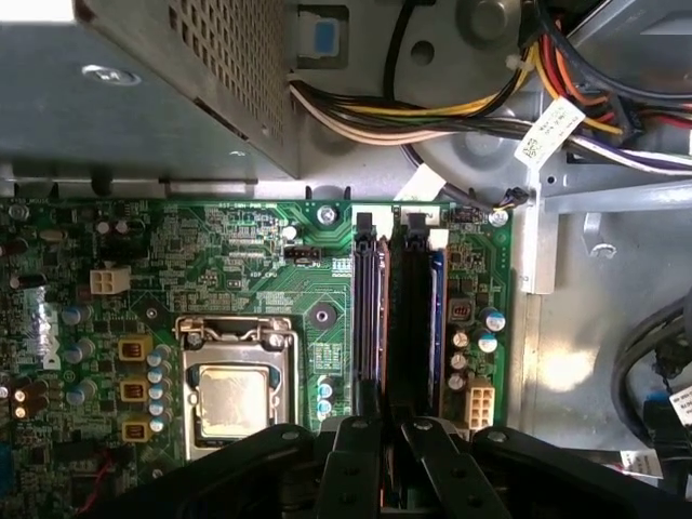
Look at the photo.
Please tell me the depth of the grey metal power supply at <142, 88> as seen from the camera. Use a full sentence. The camera sees the grey metal power supply at <142, 88> at a depth of 0.06 m.
The green motherboard at <261, 261> or pixel <562, 42>: which one is farther away from the camera? Use a full sentence. Of the two, the green motherboard at <261, 261> and pixel <562, 42>, the farther is the green motherboard at <261, 261>.
does the camera sit more than 0.07 m from pixel <446, 346> Yep
How much distance separates the camera from the processor socket at <233, 390>? Use a full sentence. The camera sees the processor socket at <233, 390> at a depth of 0.18 m.
What's the z-distance of pixel <501, 27> from the camera? Tell me briefly. Pixel <501, 27> is at a depth of 0.18 m.
